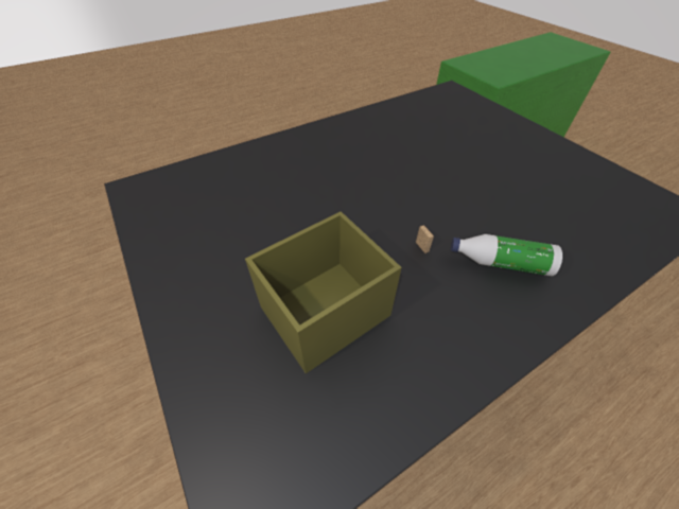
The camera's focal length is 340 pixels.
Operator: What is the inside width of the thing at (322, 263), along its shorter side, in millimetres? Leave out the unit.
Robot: 148
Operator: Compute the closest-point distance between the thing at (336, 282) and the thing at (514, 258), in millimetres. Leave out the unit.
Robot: 196
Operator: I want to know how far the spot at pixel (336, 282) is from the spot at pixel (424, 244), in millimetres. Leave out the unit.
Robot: 214
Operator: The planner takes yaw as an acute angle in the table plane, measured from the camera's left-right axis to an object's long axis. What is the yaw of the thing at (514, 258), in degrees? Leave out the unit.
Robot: 13
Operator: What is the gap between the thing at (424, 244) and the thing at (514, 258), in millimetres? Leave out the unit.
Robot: 43
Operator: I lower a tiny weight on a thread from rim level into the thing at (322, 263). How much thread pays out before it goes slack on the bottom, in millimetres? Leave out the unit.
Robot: 139
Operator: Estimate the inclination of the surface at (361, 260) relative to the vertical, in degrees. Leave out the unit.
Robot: 0
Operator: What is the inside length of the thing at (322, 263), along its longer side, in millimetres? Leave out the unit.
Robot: 177
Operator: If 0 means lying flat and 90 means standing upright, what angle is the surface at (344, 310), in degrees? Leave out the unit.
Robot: 89
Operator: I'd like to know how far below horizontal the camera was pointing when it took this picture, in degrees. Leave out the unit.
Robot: 49
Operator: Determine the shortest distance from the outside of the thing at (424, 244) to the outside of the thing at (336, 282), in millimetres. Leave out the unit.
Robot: 167
